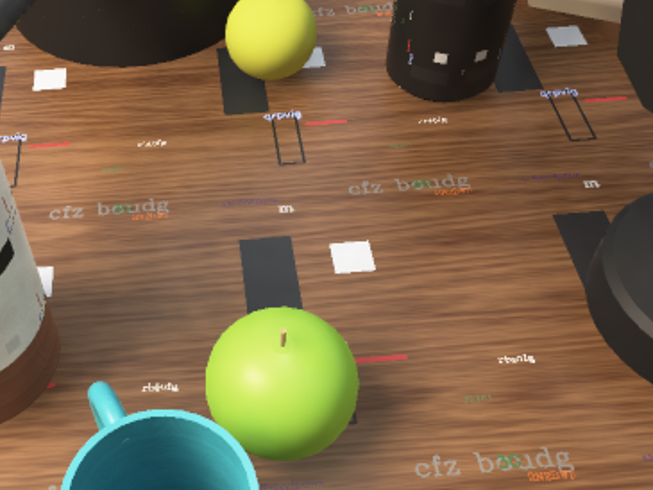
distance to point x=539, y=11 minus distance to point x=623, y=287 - 20.4 cm
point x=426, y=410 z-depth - 41.0 cm
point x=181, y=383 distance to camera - 40.9 cm
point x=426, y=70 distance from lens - 53.4 cm
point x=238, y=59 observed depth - 53.9 cm
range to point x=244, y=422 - 34.8 cm
